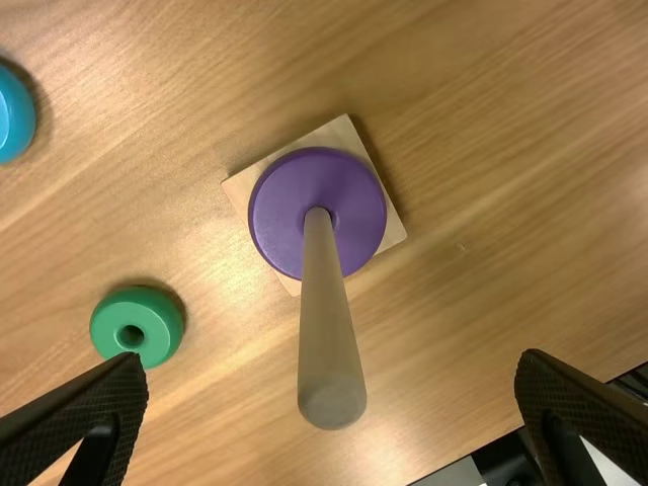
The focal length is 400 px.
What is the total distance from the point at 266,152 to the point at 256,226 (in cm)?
5.3

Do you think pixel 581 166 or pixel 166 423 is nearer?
pixel 581 166

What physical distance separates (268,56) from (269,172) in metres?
0.072

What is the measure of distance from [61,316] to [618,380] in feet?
1.408

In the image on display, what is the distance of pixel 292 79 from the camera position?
23.1cm

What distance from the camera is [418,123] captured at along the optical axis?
24.2 cm

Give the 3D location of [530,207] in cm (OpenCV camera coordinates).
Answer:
(13.5, -2.3, 26.3)

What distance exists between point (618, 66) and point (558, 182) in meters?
0.075

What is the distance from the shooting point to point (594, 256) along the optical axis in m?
0.277

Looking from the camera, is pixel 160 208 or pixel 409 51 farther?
pixel 160 208

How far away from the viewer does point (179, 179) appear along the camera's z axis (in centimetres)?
24.5

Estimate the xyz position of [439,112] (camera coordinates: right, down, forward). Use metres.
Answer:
(0.069, -0.078, 0.241)

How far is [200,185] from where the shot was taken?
0.247 meters

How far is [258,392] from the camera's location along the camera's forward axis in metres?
0.296

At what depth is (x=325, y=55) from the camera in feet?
0.747

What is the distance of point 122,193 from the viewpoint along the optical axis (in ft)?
0.806

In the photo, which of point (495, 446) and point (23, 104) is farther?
point (495, 446)
